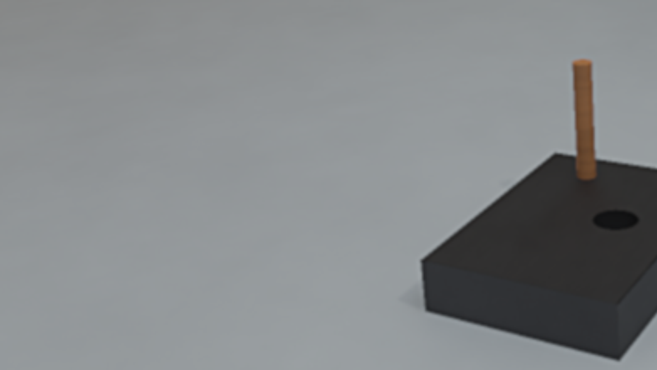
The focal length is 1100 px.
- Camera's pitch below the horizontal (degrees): 23
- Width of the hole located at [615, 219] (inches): 0.6
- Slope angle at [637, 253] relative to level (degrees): 0
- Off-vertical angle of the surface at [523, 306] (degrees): 0
